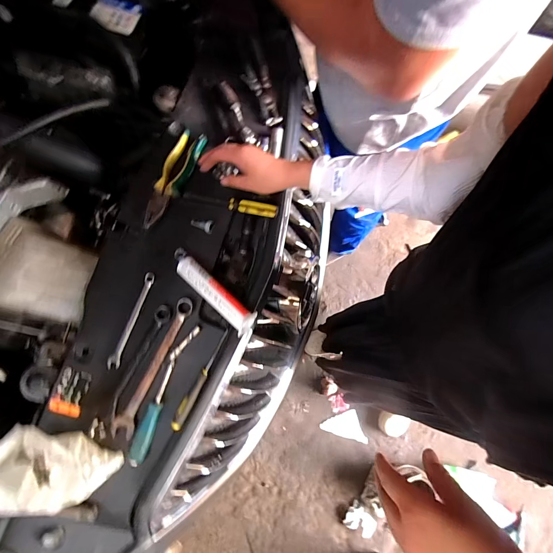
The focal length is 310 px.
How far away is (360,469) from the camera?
1.26 meters

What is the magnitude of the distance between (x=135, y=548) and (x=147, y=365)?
0.26 meters

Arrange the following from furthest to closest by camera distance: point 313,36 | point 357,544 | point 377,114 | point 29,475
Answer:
1. point 357,544
2. point 377,114
3. point 313,36
4. point 29,475

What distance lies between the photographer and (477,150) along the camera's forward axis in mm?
279

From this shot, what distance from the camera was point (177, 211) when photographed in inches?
20.95

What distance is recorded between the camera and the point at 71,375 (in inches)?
18.59

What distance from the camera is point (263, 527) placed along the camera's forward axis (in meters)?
1.22

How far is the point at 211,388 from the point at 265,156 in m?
0.37

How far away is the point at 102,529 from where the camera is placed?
0.45 meters

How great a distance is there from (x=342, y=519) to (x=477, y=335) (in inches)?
52.07

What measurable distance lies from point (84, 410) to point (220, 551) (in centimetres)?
113.1

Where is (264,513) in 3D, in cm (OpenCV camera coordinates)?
(-5.0, 95.6, 123.3)

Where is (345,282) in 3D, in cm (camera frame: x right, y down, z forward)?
(32.1, 2.7, 142.6)

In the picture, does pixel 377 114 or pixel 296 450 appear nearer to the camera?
pixel 377 114

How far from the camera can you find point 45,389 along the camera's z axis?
468 mm

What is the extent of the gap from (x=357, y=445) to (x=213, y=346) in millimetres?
1090

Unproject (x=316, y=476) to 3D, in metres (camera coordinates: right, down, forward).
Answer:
(0.163, 0.822, 1.262)

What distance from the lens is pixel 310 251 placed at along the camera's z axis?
0.58 meters

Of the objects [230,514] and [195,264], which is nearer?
[195,264]

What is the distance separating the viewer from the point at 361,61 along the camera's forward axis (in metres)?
0.37

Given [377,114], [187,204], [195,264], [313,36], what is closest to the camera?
[313,36]

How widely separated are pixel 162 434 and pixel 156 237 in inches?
12.21

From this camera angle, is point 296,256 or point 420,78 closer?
point 420,78
